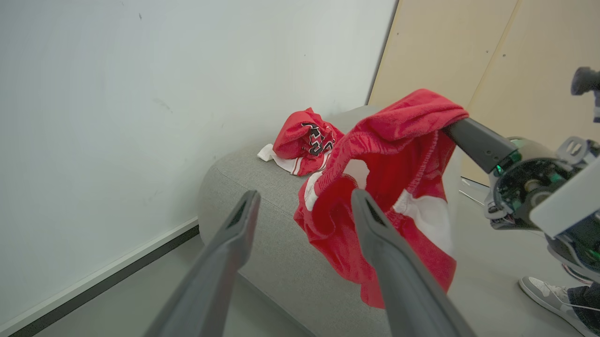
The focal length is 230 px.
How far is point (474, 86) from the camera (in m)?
1.05
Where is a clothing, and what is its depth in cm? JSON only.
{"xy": [298, 151], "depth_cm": 50.6}
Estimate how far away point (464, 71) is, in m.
1.06
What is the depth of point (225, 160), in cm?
55.0
